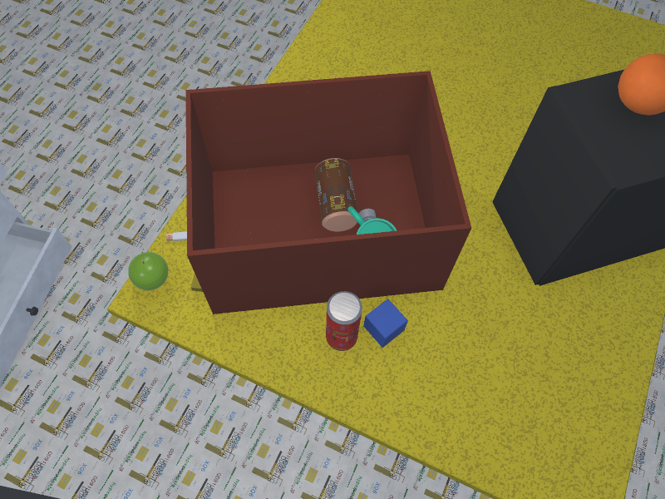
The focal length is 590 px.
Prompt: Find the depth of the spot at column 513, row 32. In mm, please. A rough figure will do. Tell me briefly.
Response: The spot at column 513, row 32 is at a depth of 1326 mm.

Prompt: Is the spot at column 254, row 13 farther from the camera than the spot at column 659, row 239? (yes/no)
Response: Yes

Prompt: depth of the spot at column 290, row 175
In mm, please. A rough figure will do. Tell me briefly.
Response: The z-distance from the camera to the spot at column 290, row 175 is 1133 mm.

